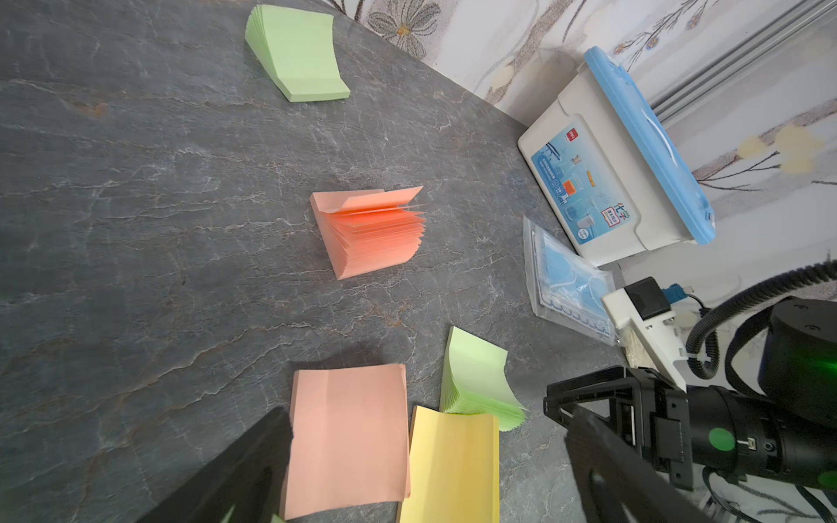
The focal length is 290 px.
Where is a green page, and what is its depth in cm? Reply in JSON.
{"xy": [286, 35], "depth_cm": 28.2}
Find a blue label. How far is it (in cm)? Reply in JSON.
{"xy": [580, 178], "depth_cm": 50.8}
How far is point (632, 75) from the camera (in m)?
0.622
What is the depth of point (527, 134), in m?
0.559
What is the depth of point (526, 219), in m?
0.476
